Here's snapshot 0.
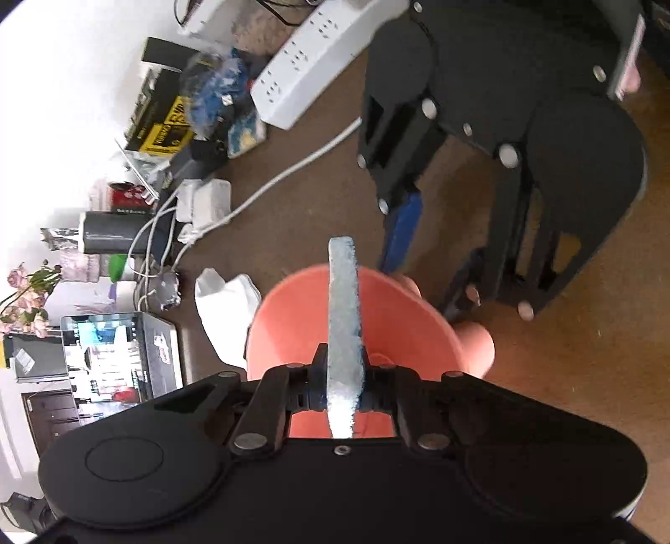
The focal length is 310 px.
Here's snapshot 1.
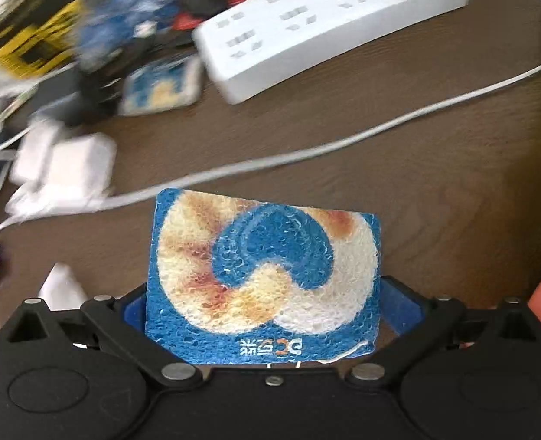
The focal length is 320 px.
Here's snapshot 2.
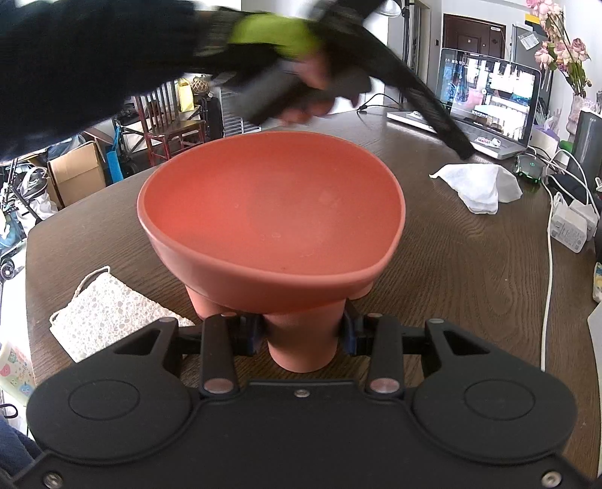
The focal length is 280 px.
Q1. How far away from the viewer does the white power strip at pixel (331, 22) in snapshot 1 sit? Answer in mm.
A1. 181

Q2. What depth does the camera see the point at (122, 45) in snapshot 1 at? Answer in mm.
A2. 238

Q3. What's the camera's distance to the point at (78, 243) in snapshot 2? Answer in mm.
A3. 222

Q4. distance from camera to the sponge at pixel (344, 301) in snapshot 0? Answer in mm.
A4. 111

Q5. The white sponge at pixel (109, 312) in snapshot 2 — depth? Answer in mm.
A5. 147

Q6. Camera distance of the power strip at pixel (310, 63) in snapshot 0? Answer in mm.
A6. 224

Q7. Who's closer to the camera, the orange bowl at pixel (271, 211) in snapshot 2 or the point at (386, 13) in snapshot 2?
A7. orange bowl at pixel (271, 211) in snapshot 2

